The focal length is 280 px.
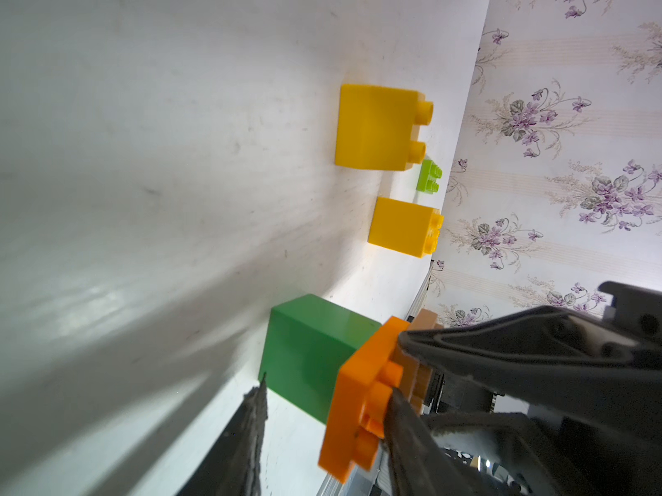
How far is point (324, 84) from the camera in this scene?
105 millimetres

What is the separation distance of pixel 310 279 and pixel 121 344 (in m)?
0.083

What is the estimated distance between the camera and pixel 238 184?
0.079 metres

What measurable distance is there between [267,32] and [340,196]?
77 millimetres

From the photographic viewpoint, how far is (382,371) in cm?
9.0

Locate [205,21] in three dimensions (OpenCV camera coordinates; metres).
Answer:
(-0.027, -0.046, 0.059)

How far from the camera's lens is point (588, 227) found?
557 millimetres

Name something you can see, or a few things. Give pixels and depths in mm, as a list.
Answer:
- green brick (309, 351): 105 mm

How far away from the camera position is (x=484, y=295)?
68.9 centimetres

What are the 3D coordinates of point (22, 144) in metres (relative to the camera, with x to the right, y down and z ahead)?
(-0.047, -0.015, 0.041)

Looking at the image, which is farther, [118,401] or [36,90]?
[118,401]

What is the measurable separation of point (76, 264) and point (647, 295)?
19.6cm

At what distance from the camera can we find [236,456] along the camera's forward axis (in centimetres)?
6.7

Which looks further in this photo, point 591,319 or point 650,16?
point 650,16

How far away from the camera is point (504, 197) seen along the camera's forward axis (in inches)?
23.74

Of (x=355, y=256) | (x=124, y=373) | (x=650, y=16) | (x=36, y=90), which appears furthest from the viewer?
(x=650, y=16)

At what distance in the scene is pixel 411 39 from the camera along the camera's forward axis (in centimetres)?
17.6

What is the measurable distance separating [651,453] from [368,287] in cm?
16.2
